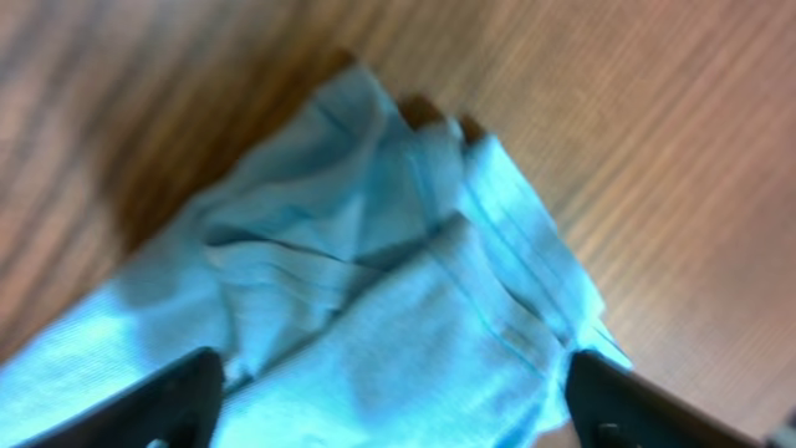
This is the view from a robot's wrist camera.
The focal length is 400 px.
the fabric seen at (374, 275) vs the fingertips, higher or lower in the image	Higher.
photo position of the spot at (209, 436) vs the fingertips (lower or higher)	Lower.
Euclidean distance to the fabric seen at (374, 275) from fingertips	1.5 inches.
